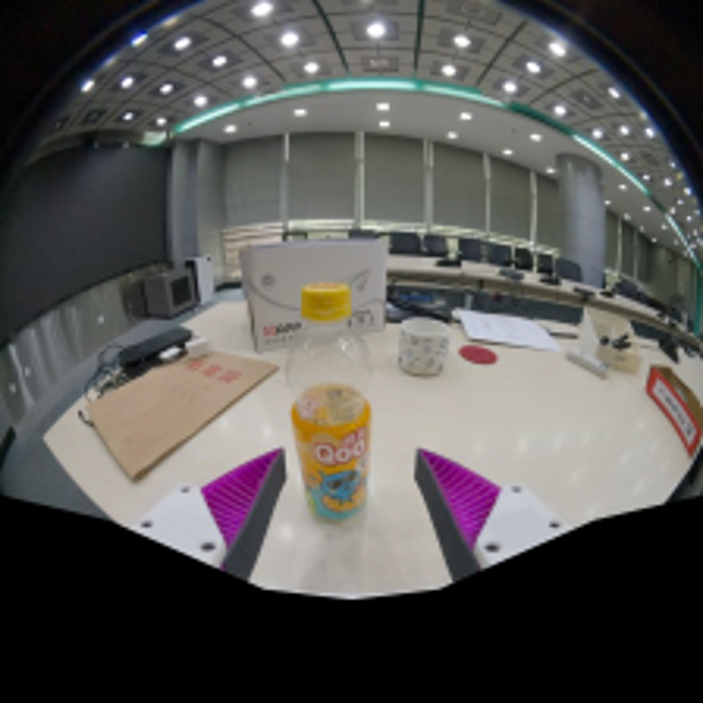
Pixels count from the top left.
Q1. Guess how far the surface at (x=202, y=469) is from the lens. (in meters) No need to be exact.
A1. 0.27 meters

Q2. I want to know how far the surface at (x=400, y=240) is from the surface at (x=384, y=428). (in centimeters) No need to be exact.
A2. 471 centimeters

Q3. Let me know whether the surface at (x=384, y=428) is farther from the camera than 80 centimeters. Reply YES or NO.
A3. NO

